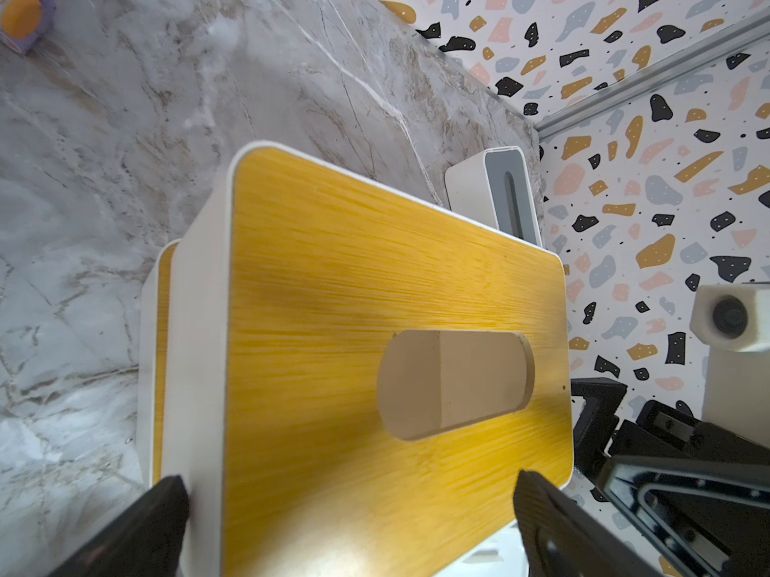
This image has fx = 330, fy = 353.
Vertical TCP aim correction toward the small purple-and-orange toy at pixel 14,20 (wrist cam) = up
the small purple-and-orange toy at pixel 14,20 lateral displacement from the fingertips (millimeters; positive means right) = -179
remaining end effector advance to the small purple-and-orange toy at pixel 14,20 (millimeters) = 157
